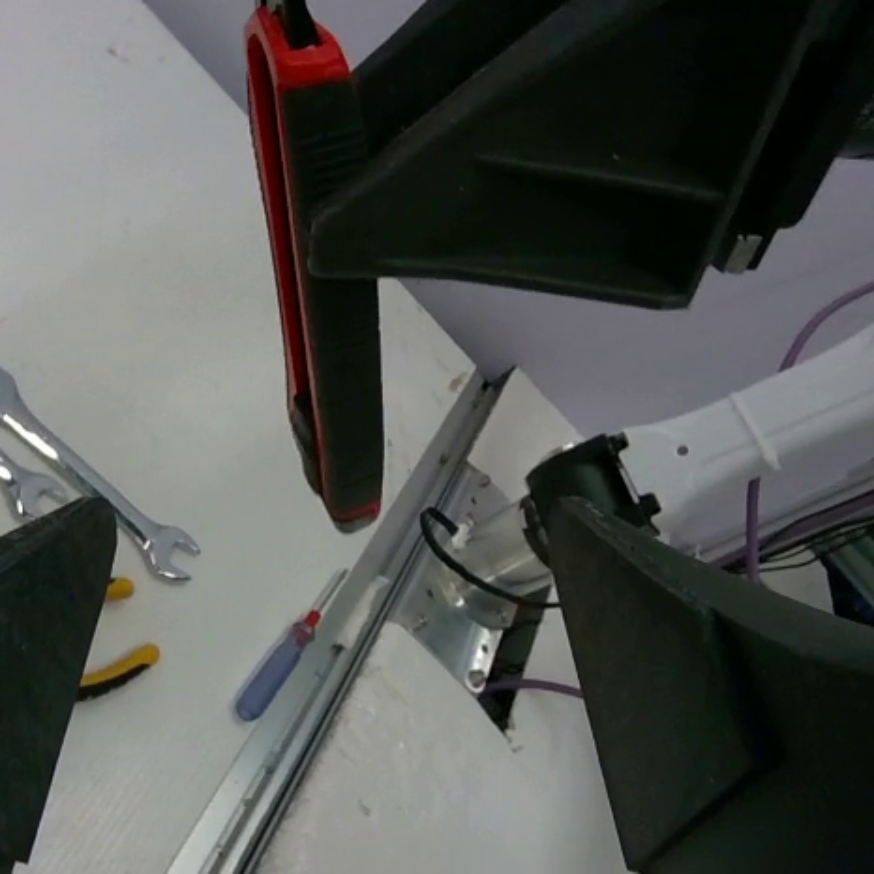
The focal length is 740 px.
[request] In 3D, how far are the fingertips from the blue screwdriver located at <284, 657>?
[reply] 0.311 meters.
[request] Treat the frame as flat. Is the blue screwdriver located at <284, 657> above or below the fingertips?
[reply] Below.
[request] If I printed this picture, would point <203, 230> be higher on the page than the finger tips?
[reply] Yes.
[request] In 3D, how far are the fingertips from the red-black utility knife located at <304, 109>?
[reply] 0.076 meters.
